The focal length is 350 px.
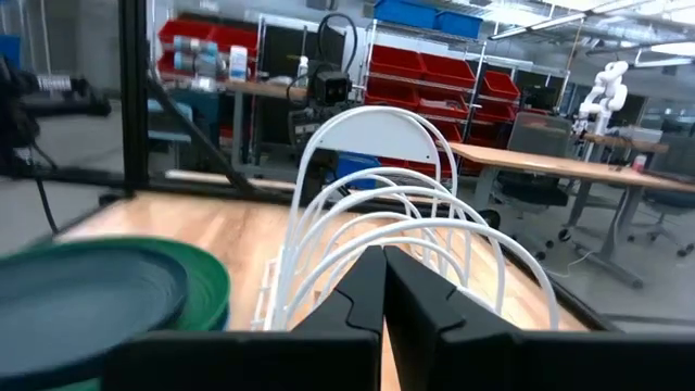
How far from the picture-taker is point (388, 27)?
348.6cm

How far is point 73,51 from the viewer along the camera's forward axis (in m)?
3.910

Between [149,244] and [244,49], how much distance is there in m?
2.302

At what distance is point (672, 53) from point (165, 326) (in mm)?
5426

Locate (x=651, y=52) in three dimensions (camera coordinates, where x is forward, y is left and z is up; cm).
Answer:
(393.6, -341.2, 163.4)

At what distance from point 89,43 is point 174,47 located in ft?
8.215

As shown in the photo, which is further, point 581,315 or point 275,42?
point 275,42

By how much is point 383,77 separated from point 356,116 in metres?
3.285

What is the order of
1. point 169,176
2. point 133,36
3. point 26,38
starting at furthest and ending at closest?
point 26,38
point 169,176
point 133,36

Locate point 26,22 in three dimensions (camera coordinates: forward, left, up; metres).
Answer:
(3.715, 3.439, 1.861)

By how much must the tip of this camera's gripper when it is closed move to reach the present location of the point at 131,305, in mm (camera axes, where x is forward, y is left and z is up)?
(227, 221, -86)

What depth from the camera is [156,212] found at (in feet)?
2.061

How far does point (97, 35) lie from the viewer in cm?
392.4

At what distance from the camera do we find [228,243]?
0.554 meters

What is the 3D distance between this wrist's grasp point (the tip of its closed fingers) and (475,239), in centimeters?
66.6

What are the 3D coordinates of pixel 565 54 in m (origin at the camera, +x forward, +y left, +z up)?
(4.251, -2.637, 1.737)

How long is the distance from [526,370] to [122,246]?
1.412 ft

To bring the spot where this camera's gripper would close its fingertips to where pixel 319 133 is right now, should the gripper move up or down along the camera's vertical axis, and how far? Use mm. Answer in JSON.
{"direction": "up", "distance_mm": 99}

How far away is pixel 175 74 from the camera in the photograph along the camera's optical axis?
2.438 meters

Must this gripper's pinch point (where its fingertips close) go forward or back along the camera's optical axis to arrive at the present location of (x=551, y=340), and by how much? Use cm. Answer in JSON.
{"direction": "back", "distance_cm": 7.5}

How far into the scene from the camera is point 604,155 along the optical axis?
3134 millimetres

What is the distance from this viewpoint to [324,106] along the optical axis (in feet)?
1.985

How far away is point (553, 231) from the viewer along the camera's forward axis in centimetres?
321.3

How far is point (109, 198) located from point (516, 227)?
3.021 metres

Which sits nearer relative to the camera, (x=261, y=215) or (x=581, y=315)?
(x=581, y=315)

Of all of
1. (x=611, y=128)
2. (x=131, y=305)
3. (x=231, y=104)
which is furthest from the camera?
(x=611, y=128)
